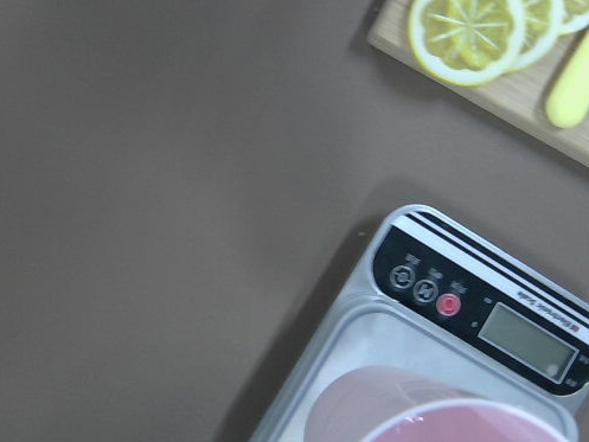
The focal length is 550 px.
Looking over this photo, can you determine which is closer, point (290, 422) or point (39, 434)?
point (290, 422)

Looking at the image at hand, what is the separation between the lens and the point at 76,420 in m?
0.292

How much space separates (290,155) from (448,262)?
0.327 ft

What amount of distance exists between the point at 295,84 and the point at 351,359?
14.5 centimetres

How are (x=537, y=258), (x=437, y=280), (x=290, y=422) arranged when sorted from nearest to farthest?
(x=290, y=422) < (x=437, y=280) < (x=537, y=258)

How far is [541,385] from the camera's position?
0.300m

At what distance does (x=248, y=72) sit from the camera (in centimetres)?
29.1

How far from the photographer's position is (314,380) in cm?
27.0

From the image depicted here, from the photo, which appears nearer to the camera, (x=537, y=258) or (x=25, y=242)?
(x=25, y=242)

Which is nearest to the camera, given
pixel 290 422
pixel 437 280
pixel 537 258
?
pixel 290 422

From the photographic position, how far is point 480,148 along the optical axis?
0.310 meters

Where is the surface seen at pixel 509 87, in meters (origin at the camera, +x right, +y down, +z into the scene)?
(0.112, -0.070, 0.292)

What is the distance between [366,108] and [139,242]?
142mm

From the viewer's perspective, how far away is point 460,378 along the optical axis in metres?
0.278

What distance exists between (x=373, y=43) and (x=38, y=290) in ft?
0.720

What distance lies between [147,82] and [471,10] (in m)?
0.168

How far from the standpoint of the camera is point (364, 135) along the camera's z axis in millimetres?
301

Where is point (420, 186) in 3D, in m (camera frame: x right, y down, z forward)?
(0.069, -0.019, 0.307)

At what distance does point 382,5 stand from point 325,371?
194 millimetres

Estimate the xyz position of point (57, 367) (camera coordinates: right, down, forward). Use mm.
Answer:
(-126, 78, 289)

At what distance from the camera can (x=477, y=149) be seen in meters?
0.310

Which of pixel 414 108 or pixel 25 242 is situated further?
pixel 414 108

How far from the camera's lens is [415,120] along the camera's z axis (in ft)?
0.998
